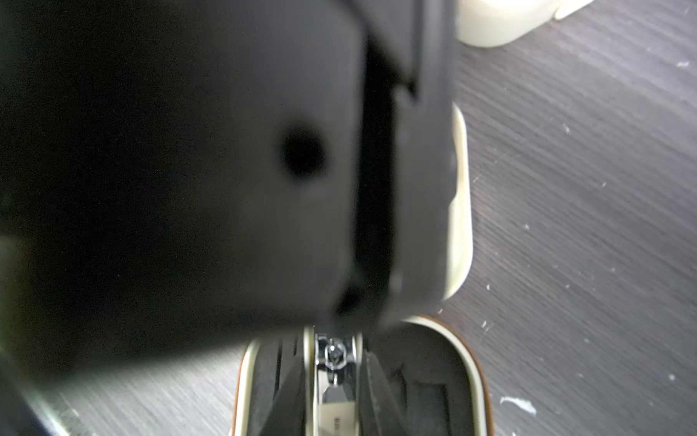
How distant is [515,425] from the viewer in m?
0.126

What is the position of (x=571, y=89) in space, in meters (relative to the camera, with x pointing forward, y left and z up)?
(0.129, -0.109, 0.059)

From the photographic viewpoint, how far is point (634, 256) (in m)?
0.123

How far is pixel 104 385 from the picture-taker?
15.3 centimetres

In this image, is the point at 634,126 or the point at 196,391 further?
the point at 196,391

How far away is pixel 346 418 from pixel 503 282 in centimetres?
10.0

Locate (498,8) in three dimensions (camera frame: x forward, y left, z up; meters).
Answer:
(0.110, -0.063, 0.082)

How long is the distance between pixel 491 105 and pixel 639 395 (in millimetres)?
141

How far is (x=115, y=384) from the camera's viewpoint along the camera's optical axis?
15.2cm

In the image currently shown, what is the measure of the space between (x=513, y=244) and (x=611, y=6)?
0.117 metres

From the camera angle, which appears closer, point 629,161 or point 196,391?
point 629,161

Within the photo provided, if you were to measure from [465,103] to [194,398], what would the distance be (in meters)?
0.212

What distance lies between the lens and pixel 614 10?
128 millimetres

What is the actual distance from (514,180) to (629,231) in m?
0.054

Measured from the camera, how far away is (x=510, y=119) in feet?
0.433

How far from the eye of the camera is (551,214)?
0.420ft

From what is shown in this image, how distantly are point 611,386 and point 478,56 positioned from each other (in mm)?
159

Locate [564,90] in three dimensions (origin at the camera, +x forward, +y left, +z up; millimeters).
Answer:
(130, -106, 58)

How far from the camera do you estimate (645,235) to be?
123 mm

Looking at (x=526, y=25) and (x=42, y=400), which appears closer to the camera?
(x=526, y=25)

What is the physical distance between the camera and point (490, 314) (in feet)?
0.424
